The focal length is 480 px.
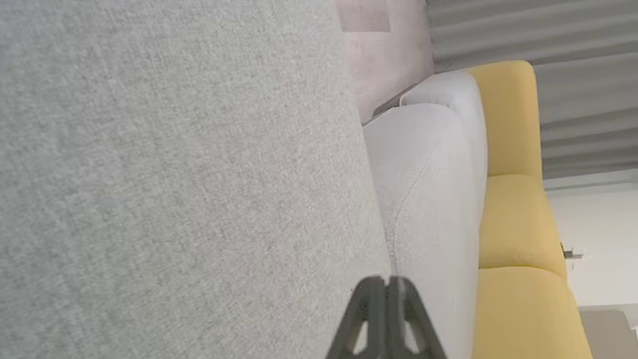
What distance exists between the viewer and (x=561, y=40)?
324.1 centimetres

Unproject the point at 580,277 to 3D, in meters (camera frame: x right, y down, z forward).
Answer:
(1.180, 0.434, 2.011)

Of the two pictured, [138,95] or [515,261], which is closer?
[138,95]

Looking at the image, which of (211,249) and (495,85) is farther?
(495,85)

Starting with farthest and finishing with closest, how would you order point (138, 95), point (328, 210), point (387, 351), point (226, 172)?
1. point (328, 210)
2. point (226, 172)
3. point (138, 95)
4. point (387, 351)

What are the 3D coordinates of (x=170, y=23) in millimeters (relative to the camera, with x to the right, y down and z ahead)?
(-52, -55, 191)

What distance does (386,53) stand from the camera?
7.032 feet

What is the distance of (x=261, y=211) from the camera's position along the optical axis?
0.22m

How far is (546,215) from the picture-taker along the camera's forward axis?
209.2 centimetres

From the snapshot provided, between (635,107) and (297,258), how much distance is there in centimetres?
372.2

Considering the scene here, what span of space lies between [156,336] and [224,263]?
4.4cm

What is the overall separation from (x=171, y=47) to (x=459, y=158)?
1.14m

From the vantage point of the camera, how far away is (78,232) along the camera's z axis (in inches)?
5.54

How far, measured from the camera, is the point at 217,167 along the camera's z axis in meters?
0.20

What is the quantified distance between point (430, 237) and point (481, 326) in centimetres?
72.0

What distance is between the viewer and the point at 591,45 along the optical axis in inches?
125.41

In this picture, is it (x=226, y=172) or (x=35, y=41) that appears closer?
(x=35, y=41)

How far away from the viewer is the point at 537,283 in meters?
1.48

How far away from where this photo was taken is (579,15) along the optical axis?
3164 millimetres

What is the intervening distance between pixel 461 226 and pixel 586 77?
9.205 feet

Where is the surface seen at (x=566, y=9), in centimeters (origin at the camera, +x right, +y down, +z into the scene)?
(163.6, -113.5, 318.3)

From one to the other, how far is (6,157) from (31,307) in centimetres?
3.7

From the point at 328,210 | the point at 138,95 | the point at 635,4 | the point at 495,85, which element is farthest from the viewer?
the point at 635,4
